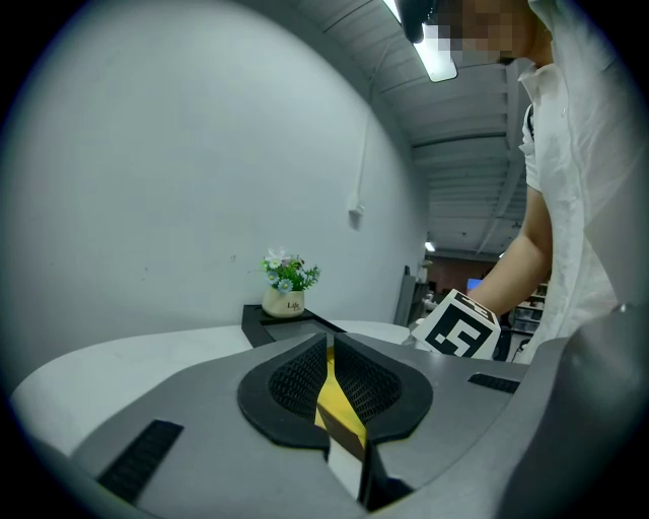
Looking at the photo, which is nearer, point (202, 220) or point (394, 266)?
point (202, 220)

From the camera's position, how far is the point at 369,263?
38.47 inches

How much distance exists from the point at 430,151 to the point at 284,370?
7.350ft

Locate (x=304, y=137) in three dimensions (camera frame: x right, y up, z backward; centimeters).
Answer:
(-8.9, 50.6, -53.4)

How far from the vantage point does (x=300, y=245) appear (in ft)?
1.94

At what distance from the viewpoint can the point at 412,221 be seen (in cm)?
156.6

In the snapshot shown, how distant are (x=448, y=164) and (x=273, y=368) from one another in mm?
2635

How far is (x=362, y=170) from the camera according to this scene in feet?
2.70

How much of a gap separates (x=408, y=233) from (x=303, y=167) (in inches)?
52.58

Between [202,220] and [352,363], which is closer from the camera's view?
[352,363]

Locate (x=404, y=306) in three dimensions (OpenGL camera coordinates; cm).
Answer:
(80.2, -49.0, -144.6)

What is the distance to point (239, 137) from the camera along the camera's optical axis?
374 millimetres

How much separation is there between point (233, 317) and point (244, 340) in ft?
0.31

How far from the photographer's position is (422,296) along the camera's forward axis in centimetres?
178.0

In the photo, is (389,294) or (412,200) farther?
(412,200)

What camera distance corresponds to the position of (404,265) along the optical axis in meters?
1.49

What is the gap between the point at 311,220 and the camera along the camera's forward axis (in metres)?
0.62

